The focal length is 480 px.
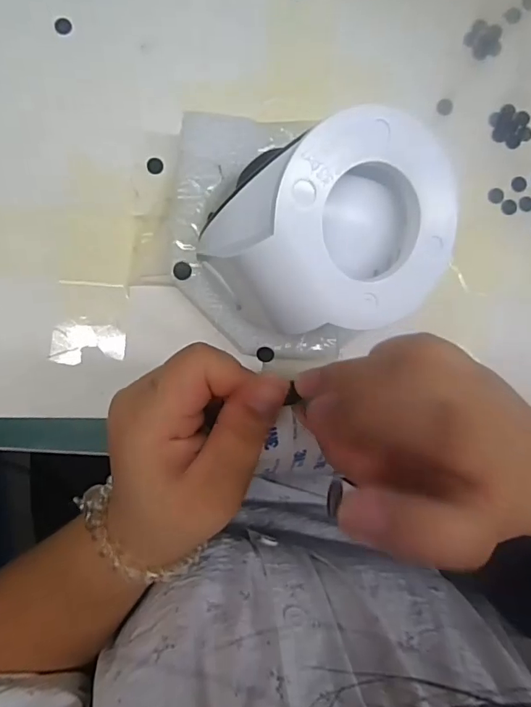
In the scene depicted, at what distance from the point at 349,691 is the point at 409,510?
163 millimetres

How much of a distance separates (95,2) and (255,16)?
105 mm

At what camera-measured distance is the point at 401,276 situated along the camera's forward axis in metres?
0.206

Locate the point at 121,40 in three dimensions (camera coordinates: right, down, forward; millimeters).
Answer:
(-94, -205, 312)

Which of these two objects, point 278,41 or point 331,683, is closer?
point 331,683

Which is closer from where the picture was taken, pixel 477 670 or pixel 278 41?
pixel 477 670

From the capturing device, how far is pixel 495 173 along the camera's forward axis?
1.070 feet

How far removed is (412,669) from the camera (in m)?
0.228

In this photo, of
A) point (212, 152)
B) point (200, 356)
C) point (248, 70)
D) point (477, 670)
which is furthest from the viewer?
point (248, 70)

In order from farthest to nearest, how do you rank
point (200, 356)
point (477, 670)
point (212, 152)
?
point (212, 152) > point (477, 670) > point (200, 356)

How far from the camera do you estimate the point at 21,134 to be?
1.018 ft

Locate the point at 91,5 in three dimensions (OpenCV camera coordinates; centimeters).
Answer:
(-11.4, -22.9, 31.3)

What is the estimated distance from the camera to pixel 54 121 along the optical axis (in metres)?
0.311

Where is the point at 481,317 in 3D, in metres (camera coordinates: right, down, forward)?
(0.144, -0.024, 0.317)

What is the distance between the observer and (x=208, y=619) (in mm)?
260

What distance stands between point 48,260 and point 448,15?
1.044 ft

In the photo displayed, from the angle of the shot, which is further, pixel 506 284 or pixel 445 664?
pixel 506 284

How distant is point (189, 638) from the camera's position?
0.242m

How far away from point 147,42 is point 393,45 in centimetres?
16.4

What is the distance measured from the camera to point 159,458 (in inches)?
7.11

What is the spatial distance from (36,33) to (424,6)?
26.0 cm

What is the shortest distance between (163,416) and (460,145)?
0.910 feet

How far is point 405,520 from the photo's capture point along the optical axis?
117 millimetres
